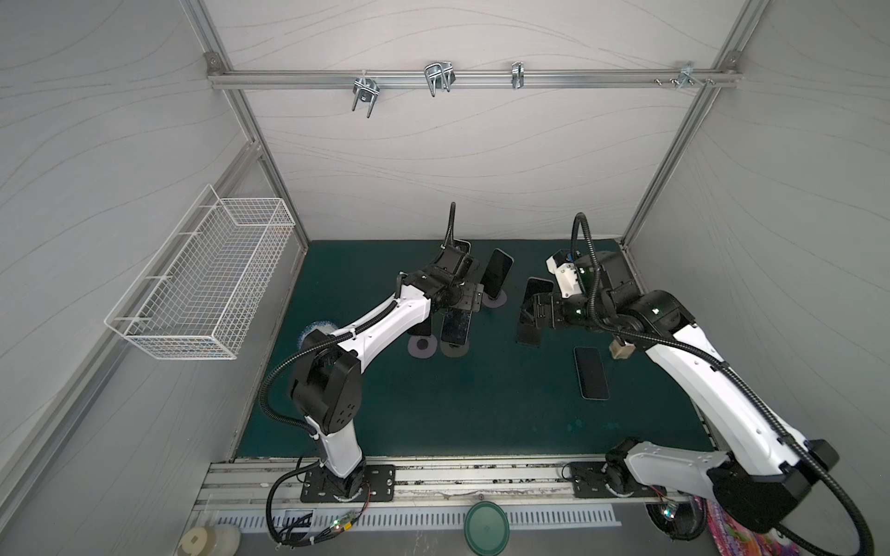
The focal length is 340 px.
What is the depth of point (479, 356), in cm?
94.4
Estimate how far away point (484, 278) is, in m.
1.028
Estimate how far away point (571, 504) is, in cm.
73.2
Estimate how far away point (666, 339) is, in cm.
45.3
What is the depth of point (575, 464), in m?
0.775
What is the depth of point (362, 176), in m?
1.074
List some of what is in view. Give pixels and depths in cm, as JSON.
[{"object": "centre cracked phone", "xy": [457, 330], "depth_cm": 91.6}, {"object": "grey round stand", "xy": [452, 350], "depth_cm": 97.0}, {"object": "grey round stand", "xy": [421, 346], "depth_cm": 98.1}, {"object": "aluminium base rail", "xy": [530, 483], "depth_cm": 76.4}, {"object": "green round lid", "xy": [487, 525], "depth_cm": 61.8}, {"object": "black stand", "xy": [530, 334], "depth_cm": 101.6}]
